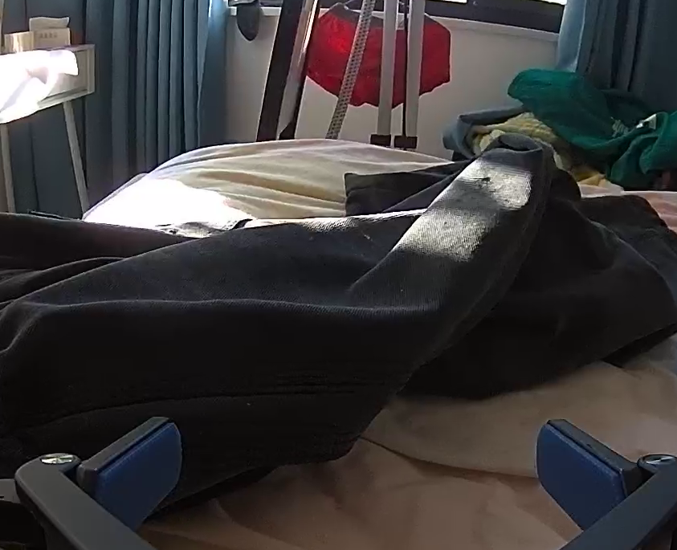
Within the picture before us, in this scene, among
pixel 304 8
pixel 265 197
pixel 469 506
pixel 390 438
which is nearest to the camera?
pixel 469 506

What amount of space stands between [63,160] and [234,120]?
607 millimetres

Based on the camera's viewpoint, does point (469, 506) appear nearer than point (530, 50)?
Yes

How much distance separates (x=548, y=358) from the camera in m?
0.377

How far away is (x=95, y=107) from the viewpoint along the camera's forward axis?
183.7cm

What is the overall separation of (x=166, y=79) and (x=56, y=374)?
175.9cm

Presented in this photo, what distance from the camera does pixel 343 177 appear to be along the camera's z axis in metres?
0.690

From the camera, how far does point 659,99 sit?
168.1 centimetres

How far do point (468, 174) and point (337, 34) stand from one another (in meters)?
1.134

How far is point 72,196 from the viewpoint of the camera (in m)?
1.926

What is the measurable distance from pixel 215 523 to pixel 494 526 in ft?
0.432

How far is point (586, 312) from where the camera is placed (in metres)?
0.386

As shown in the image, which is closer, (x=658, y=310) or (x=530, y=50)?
(x=658, y=310)

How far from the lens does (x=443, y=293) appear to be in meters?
0.301

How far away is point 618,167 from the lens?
1.465 meters

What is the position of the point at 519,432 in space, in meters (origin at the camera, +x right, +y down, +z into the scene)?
(0.104, 0.091, 0.327)

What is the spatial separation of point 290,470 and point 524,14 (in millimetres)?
1876

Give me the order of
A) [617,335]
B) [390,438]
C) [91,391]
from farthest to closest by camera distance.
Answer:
[617,335]
[390,438]
[91,391]

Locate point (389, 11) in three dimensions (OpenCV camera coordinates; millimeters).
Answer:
(119, -642, 1362)

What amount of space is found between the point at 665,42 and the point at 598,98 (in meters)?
0.343

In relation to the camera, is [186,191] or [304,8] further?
[304,8]

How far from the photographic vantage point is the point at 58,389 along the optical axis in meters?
0.228

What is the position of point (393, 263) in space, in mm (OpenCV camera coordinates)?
(29, -6, 321)
